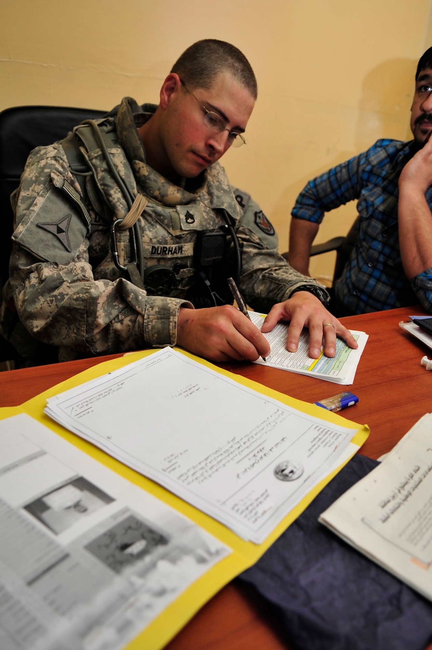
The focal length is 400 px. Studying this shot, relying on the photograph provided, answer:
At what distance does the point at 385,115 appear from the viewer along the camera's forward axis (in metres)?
2.23

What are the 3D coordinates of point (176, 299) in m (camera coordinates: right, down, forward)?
(-0.08, -0.05, 0.76)

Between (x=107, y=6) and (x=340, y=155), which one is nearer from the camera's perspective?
(x=107, y=6)

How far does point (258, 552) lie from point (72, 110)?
1.14m

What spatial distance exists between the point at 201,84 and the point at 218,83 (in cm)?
4

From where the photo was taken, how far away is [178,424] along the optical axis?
1.61 ft

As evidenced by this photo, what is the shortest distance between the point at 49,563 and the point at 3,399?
30cm

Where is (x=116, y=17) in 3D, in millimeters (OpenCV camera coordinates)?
(-346, -1075, 1380)

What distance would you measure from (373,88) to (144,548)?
248cm

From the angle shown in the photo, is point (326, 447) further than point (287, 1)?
No

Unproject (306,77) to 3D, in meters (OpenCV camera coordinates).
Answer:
(0.43, -1.19, 1.90)

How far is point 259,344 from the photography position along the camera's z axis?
2.20ft

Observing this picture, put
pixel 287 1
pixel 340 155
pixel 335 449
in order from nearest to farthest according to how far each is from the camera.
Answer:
pixel 335 449, pixel 287 1, pixel 340 155

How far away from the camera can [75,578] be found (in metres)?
0.30

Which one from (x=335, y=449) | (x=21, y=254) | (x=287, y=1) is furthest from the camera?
(x=287, y=1)

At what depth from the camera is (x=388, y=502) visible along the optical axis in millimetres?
387

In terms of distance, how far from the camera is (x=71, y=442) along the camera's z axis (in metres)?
0.45

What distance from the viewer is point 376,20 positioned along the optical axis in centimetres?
196

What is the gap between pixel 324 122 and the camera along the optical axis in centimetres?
206

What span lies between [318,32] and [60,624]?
2.30 meters

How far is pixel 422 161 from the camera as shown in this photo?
124 centimetres

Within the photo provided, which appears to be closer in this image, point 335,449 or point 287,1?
point 335,449

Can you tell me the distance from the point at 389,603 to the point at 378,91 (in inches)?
97.3
